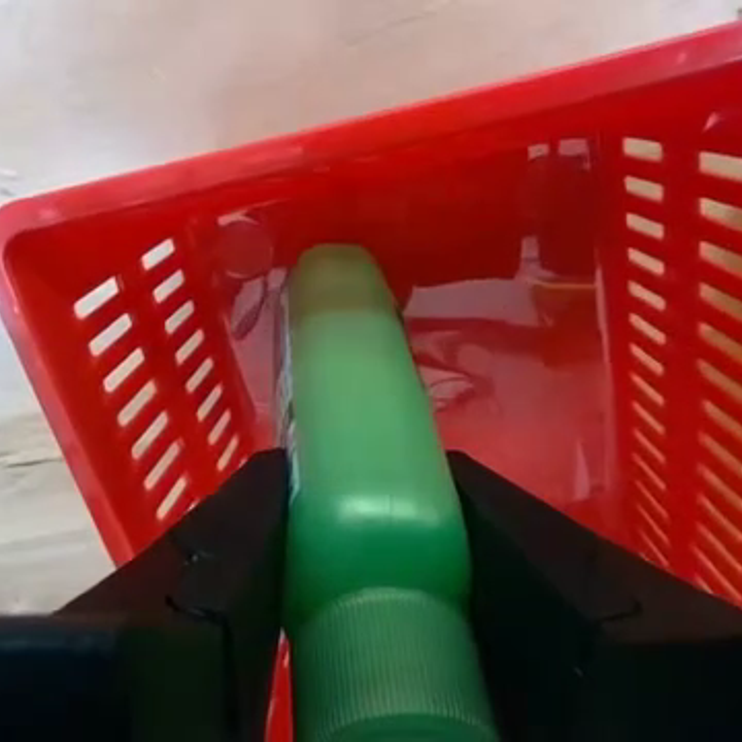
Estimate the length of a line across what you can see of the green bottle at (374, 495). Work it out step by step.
Real size ≈ 2.0 cm
Edges: (291, 504), (453, 487)
Size in the image = √((453 − 291)² + (504 − 487)²) = 163 px
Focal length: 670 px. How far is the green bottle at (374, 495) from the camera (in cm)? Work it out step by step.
Distance = focal length × real size ÷ size in the image = 670 × 2.0 ÷ 163 = 8.2 cm
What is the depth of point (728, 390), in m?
0.11
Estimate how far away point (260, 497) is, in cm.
8.6
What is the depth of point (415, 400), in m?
0.10
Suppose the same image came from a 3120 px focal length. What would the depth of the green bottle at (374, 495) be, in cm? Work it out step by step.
Distance = focal length × real size ÷ size in the image = 3120 × 2.0 ÷ 163 = 38.3 cm
